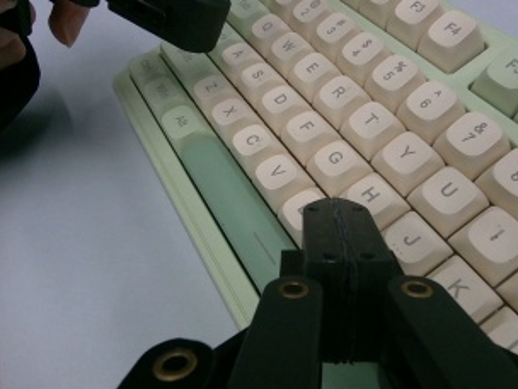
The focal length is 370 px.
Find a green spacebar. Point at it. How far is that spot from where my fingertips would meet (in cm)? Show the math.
Where the fingertips would meet: pixel (328, 226), depth: about 11.2 cm
Green spacebar: pixel (258, 238), depth: about 12.2 cm
Ahead = object depth - fingertip depth = 12.2 - 11.2 = 1.0 cm
Right of the fingertips: about -2.2 cm
Down from the fingertips: about 0.4 cm
Total distance = sqrt(ahead^2 + right^2 + down^2) = sqrt(1.0^2 + (-2.2)^2 + 0.4^2) = 2.4 cm
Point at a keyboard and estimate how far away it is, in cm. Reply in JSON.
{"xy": [374, 103], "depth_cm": 13.6}
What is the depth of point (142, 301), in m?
0.150
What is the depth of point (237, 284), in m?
0.121
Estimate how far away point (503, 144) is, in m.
0.114
